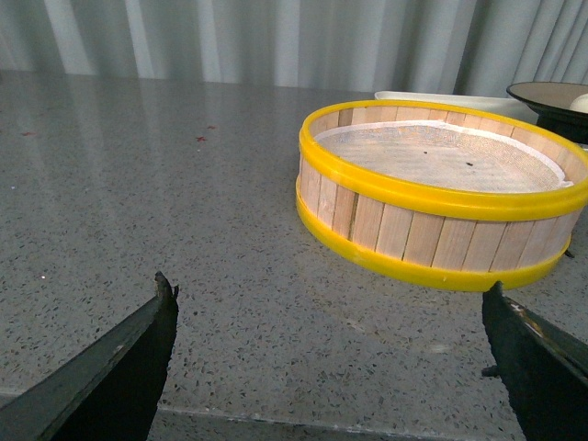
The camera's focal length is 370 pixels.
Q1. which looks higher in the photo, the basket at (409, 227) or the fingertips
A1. the basket at (409, 227)

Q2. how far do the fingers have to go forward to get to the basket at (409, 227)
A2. about 10.8 centimetres

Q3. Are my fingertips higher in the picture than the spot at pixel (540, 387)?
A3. yes

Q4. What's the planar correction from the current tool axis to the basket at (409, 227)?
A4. 5.9 centimetres right and 3.9 centimetres down

